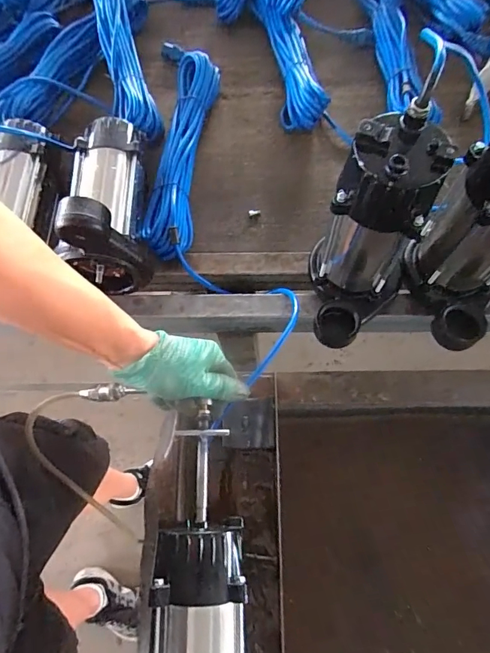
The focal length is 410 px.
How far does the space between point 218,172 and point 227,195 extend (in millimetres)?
47

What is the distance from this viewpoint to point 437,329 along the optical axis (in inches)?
20.73

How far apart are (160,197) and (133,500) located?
884mm

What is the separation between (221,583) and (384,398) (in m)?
0.283

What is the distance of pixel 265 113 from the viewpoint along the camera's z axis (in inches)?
27.33

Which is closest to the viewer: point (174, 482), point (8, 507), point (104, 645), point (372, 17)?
point (8, 507)

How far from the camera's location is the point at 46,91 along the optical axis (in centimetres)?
66.2

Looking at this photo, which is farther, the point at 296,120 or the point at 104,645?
the point at 104,645

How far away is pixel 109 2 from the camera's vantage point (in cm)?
68.9

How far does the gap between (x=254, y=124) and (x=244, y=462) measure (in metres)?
0.552

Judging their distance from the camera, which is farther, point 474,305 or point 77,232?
point 474,305

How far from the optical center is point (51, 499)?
1.793ft

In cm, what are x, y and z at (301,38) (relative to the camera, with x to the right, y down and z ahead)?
(9.8, -50.1, 71.0)

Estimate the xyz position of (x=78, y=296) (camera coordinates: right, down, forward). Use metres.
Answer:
(-0.147, -0.027, 0.360)

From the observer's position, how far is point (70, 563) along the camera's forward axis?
1160 millimetres

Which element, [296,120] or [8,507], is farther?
[296,120]

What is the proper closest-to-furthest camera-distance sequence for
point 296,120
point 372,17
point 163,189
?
point 163,189 → point 296,120 → point 372,17

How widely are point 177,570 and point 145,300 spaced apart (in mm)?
332

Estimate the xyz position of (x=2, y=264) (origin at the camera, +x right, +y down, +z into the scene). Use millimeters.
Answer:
(-193, -49, 325)

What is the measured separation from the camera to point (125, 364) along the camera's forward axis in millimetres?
405

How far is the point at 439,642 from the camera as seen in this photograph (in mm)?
592

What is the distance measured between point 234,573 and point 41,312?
292 millimetres

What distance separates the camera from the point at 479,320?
0.514 m
